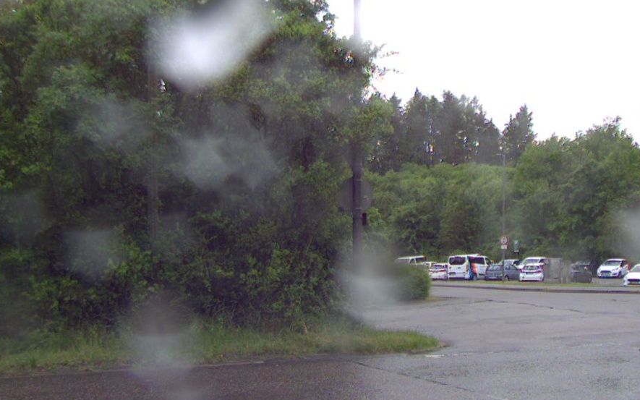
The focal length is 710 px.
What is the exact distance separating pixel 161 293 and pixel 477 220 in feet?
210

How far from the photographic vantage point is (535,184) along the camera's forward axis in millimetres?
69482

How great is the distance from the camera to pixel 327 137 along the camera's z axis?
37.9 feet

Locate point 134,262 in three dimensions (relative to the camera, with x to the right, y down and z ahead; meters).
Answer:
(-2.63, 0.85, 9.96)

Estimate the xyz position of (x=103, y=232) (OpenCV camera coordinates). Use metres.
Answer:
(-3.38, 0.49, 11.02)

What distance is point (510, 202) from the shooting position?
79988mm

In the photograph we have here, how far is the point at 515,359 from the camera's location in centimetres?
994

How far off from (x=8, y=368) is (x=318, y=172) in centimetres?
515

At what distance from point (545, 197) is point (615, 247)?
27.1 feet

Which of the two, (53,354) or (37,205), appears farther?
(37,205)

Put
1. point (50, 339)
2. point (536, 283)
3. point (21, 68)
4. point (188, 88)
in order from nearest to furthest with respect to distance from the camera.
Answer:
point (50, 339) < point (21, 68) < point (188, 88) < point (536, 283)

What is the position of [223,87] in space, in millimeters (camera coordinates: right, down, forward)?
(-1442, -1592, 10722)

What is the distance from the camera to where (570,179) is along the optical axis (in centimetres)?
6593

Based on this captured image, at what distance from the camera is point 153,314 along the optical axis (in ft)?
34.9

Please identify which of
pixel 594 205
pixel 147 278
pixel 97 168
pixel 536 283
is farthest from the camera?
pixel 594 205

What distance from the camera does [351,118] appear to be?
35.8 ft

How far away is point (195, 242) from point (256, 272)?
1139 mm

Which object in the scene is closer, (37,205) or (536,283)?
(37,205)

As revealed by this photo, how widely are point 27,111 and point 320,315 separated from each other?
17.7 ft

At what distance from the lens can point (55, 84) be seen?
29.7 ft

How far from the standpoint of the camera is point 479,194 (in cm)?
7445

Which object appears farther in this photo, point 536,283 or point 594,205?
point 594,205

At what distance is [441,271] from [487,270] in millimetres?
3976
